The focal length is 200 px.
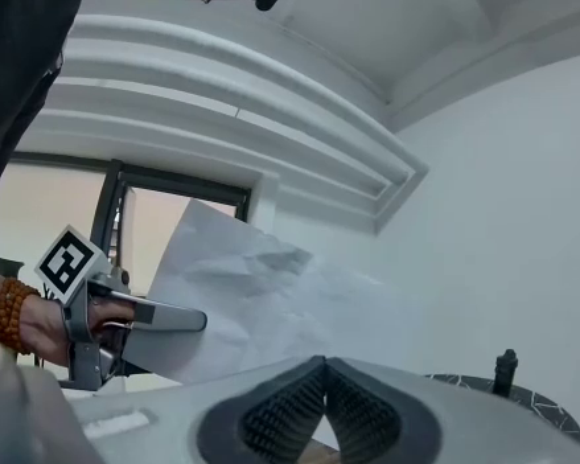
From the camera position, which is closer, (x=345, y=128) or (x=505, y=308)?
(x=505, y=308)

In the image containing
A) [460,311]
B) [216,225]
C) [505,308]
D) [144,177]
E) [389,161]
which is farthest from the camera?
[389,161]

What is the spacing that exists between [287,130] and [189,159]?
65.2 cm

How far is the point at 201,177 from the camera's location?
140.5cm

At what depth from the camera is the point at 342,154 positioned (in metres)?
1.519

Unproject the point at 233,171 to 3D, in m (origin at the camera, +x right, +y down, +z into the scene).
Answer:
(-0.376, -0.402, 1.320)

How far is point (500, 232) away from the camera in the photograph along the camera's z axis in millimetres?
778

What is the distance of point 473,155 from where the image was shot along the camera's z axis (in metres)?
0.997

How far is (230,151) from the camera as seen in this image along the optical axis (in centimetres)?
126.9

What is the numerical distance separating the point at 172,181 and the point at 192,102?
1.753ft

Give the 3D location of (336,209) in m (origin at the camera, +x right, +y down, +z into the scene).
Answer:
(0.363, -0.183, 1.568)

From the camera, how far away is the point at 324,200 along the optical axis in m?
1.533

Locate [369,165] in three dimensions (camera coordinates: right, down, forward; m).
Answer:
(0.581, -0.512, 1.423)

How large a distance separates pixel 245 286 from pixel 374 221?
5.674 feet

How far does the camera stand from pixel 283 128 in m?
1.310

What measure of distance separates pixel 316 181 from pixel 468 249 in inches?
45.69

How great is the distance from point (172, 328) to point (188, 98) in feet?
4.382

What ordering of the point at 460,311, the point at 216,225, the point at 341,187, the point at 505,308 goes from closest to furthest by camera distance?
1. the point at 216,225
2. the point at 505,308
3. the point at 460,311
4. the point at 341,187

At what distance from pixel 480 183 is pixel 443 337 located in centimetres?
102.9

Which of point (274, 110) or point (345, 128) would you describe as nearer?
point (274, 110)

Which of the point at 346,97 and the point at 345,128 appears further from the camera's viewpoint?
the point at 346,97

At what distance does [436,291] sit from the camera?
1.060 metres

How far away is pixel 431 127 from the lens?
1342 mm
